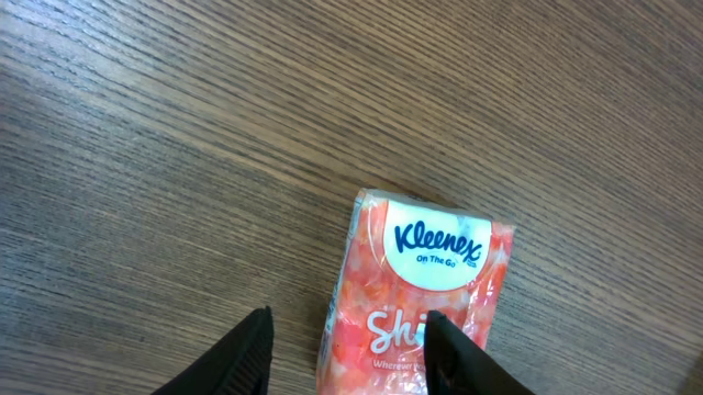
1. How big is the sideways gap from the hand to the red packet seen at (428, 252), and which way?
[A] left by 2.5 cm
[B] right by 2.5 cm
[B]
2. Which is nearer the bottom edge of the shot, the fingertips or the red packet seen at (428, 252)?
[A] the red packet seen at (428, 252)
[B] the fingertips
[B]
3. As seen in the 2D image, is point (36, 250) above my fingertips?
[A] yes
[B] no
[A]
